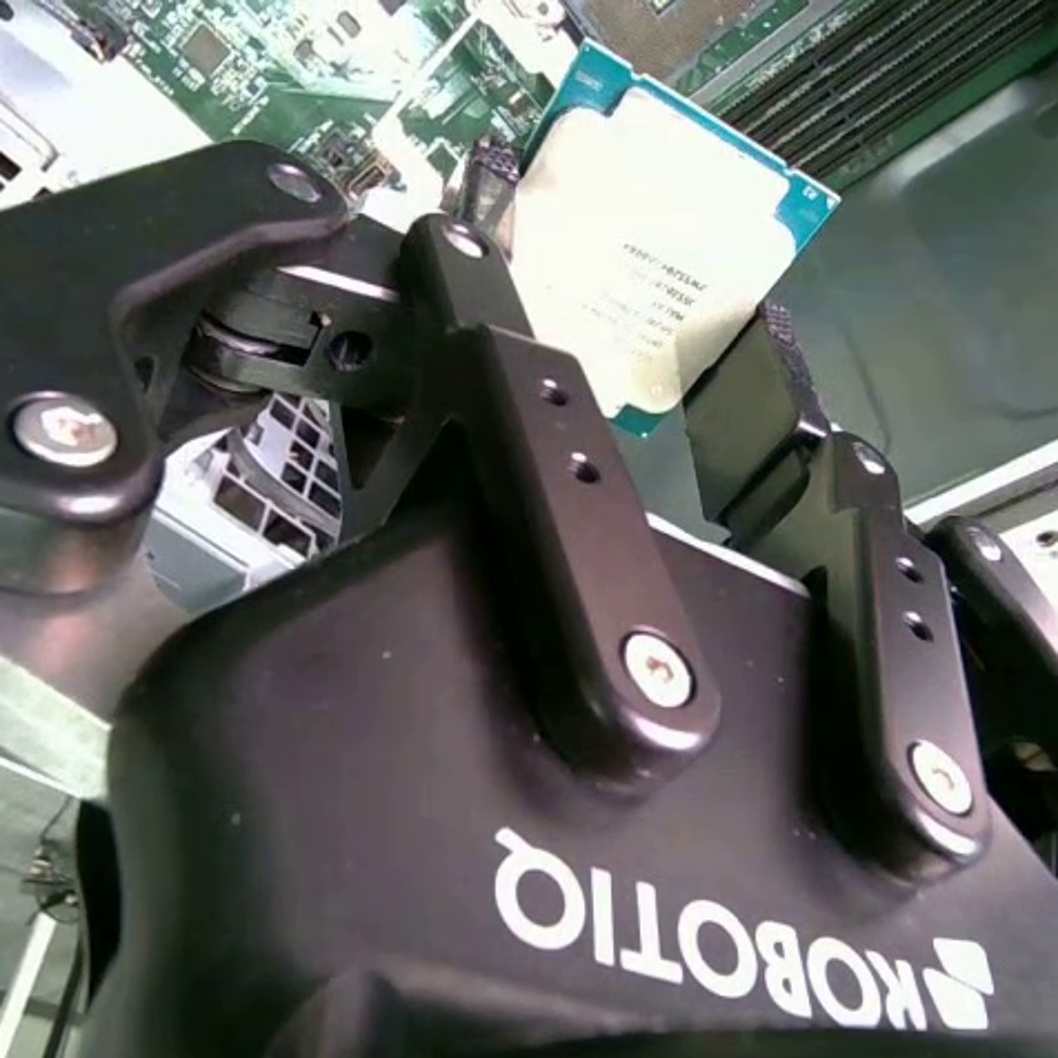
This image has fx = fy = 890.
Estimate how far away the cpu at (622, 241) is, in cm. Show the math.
Actual size ≈ 4.2 cm
Endpoints: (523, 178), (746, 319)
Size in pixels = √((746 - 523)² + (319 - 178)²) = 264 px
Depth = focal length × actual size / size in pixels = 890 × 4.2 / 264 = 14.2 cm
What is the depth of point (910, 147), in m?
0.28
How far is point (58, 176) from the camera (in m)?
0.31
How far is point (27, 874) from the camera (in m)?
3.20
